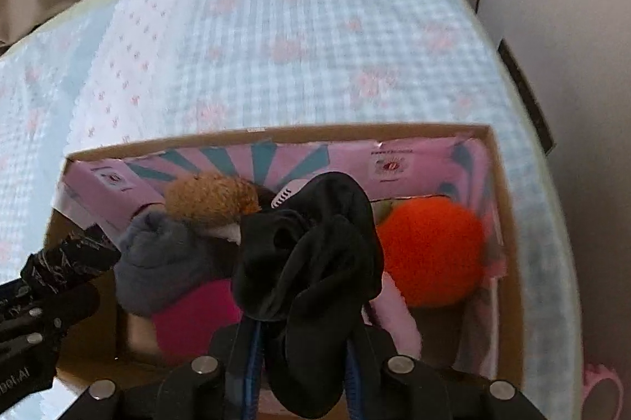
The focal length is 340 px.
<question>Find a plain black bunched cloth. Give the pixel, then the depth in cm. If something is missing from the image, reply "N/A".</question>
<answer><309, 268>, 9.9 cm</answer>
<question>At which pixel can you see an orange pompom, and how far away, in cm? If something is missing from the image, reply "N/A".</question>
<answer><430, 256>, 17.6 cm</answer>
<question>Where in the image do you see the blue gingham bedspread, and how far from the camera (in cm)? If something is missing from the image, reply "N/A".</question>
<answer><298, 47>, 32.3 cm</answer>
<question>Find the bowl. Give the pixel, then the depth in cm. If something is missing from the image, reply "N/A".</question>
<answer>N/A</answer>
